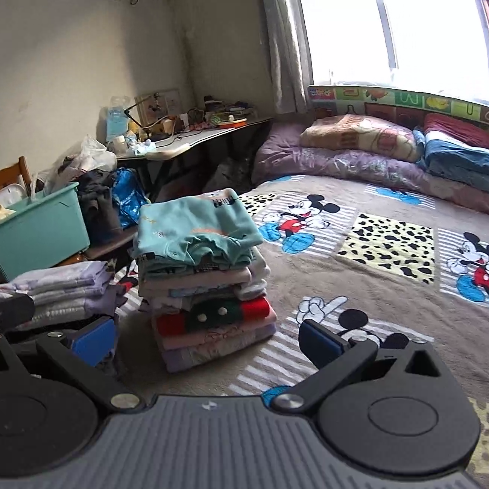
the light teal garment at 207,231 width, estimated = 19 cm
